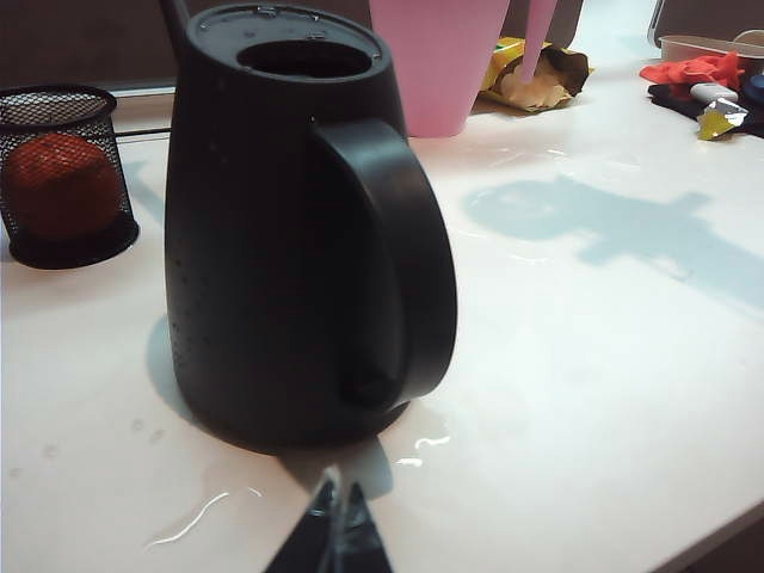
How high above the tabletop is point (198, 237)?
0.106 meters
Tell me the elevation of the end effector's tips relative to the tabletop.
0.131 meters
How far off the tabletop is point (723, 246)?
0.000 meters
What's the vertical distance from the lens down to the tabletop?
0.217 meters
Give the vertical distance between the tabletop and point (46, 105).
0.086 meters
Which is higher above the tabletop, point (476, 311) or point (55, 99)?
Point (55, 99)
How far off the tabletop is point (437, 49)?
0.096 meters
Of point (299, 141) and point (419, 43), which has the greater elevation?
Point (299, 141)
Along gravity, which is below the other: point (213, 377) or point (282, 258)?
Point (213, 377)
